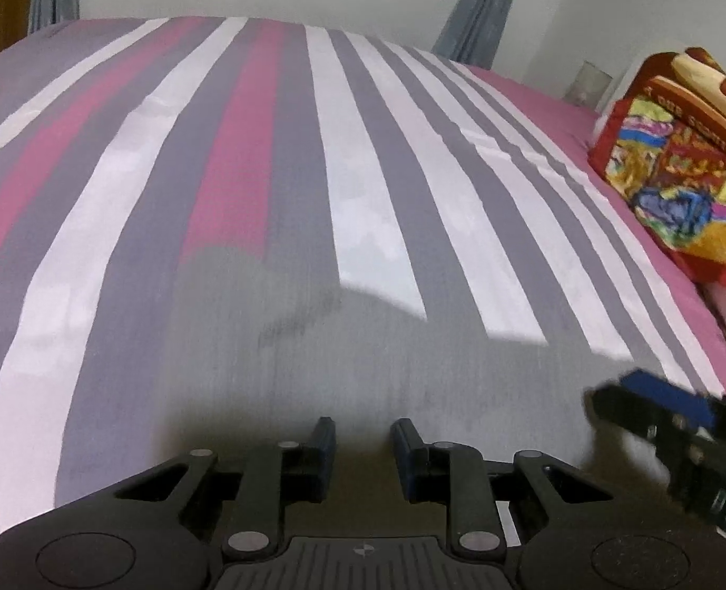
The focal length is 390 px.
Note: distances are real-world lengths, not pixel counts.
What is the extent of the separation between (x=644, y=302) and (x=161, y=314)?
1.642ft

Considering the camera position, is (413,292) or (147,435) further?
(413,292)

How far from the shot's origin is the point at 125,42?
1.902 ft

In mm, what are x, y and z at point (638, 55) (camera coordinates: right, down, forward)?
(1088, -998, 1068)

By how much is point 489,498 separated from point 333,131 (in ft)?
1.391

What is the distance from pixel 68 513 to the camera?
0.171ft

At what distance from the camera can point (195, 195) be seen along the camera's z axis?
28.9 centimetres

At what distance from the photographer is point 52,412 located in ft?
0.498

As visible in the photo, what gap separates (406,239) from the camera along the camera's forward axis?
32.0 cm

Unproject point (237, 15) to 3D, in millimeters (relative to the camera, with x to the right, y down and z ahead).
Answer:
(-550, -1286, 1395)

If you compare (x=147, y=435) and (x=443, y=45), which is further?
(x=443, y=45)

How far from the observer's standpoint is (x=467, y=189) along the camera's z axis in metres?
0.415

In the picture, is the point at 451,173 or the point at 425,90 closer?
the point at 451,173

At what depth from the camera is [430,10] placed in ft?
4.913

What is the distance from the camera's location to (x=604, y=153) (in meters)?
0.721

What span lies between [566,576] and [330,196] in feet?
1.049

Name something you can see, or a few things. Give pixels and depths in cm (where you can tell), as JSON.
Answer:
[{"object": "striped bed", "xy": [375, 179], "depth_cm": 37.2}, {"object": "grey pants", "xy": [364, 348]}]

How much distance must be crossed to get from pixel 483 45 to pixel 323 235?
1.794 m
